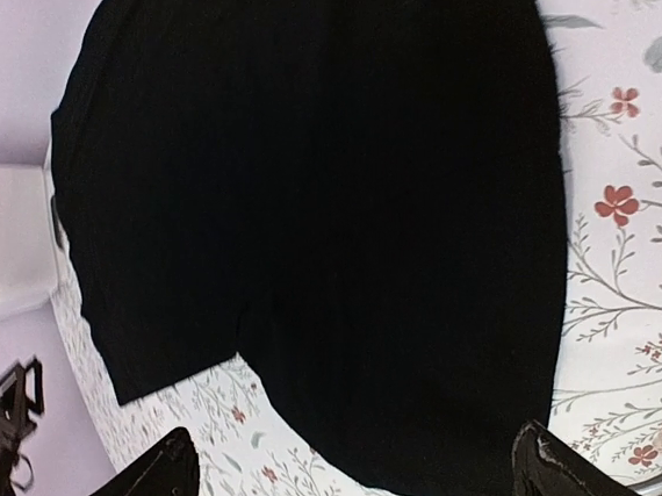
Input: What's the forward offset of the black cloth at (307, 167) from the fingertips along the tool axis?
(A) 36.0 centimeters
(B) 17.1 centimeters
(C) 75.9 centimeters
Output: (B) 17.1 centimeters
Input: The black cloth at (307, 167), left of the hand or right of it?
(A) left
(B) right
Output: (A) left
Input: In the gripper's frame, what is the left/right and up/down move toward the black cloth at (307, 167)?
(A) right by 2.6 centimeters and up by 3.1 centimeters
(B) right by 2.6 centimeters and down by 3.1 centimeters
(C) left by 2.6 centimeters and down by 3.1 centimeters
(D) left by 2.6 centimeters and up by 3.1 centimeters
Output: (D) left by 2.6 centimeters and up by 3.1 centimeters
